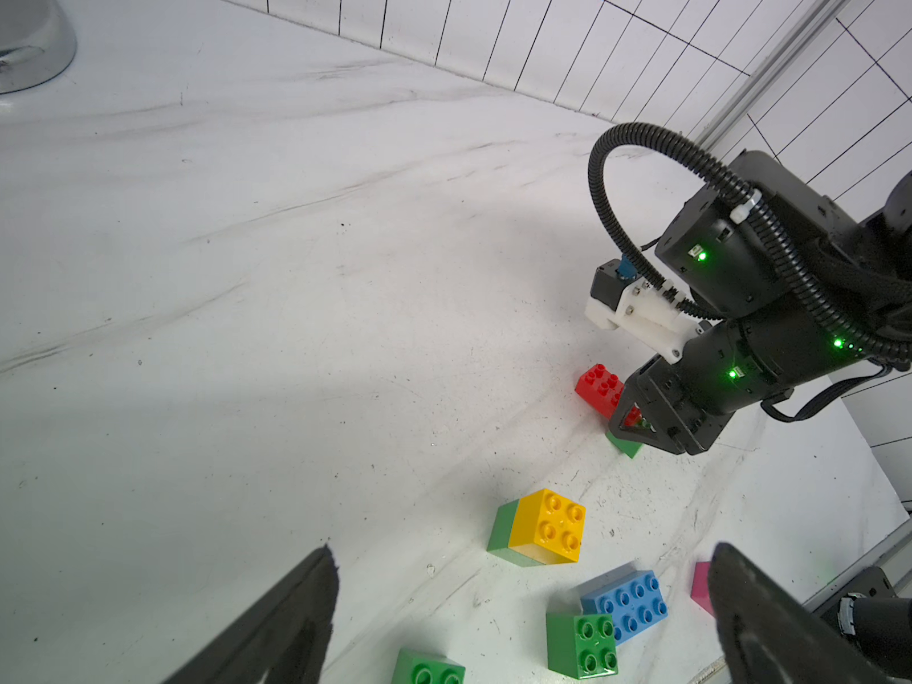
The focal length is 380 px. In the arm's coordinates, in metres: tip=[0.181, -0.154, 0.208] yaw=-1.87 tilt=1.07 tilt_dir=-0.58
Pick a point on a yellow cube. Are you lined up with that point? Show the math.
Yellow cube: at (546, 530)
Spot straight below the gripper: (370, 576)
Offset right in the picture: about 0.084 m
Offset up in the picture: about 0.022 m
Picture right, in the arm's axes = (cos(yaw), sin(yaw)) = (cos(-1.87), sin(-1.87)) = (-0.295, -0.956)
Picture up, in the arm's axes = (-sin(yaw), cos(yaw)) = (0.956, -0.295)
Move = offset right * picture right + offset up * picture up = 0.084 * (-0.295, -0.956) + 0.022 * (0.956, -0.295) = (-0.004, -0.087) m
Target = tip + move = (0.181, -0.154) + (-0.004, -0.087) = (0.177, -0.241) m
Distance to move = sqrt((-0.004)^2 + (-0.087)^2) = 0.087 m
Lined up (within 0.02 m)? 0.087 >= 0.02, so no
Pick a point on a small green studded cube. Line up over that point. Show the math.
Small green studded cube: at (581, 635)
Spot straight below the gripper: (370, 576)
Offset right in the picture: about 0.129 m
Offset up in the picture: about -0.030 m
Picture right, in the arm's axes = (cos(yaw), sin(yaw)) = (cos(-1.87), sin(-1.87)) = (-0.295, -0.956)
Picture up, in the arm's axes = (-sin(yaw), cos(yaw)) = (0.956, -0.295)
Move = offset right * picture right + offset up * picture up = 0.129 * (-0.295, -0.956) + (-0.030) * (0.956, -0.295) = (-0.067, -0.114) m
Target = tip + move = (0.181, -0.154) + (-0.067, -0.114) = (0.114, -0.268) m
Distance to move = sqrt((-0.067)^2 + (-0.114)^2) = 0.132 m
Lined up already (within 0.02 m)? 0.132 >= 0.02, so no
